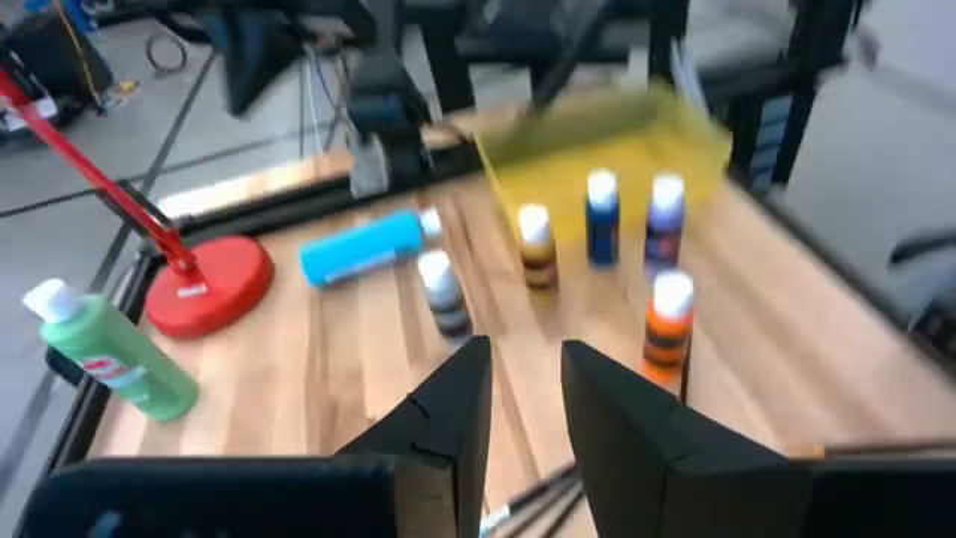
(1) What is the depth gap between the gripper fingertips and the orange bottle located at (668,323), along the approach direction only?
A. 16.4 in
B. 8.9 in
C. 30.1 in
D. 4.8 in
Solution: B. 8.9 in
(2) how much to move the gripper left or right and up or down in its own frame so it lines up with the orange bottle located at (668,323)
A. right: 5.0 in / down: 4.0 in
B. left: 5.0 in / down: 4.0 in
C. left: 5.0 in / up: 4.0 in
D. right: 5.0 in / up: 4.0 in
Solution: A. right: 5.0 in / down: 4.0 in
